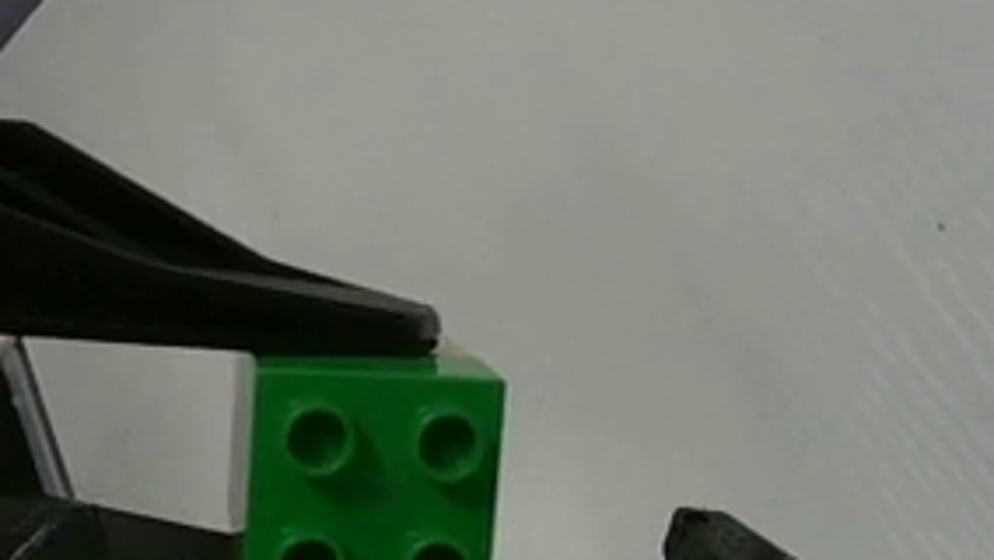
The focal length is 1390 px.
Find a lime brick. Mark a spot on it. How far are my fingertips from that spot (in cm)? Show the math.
Where the fingertips would meet: pixel (380, 534), depth ≈ 14.9 cm
Lime brick: pixel (372, 453), depth ≈ 16.8 cm
Ahead = object depth − fingertip depth = 16.8 − 14.9 = 1.9 cm
Right of the fingertips ≈ -0.1 cm
Down from the fingertips ≈ -0.7 cm
Straight-line distance = √(ahead² + right² + down²) = √(1.9² + (-0.1)² + (-0.7)²) = 2.0 cm
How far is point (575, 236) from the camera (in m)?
0.435
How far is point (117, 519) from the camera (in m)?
0.204
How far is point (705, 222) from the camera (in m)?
0.408
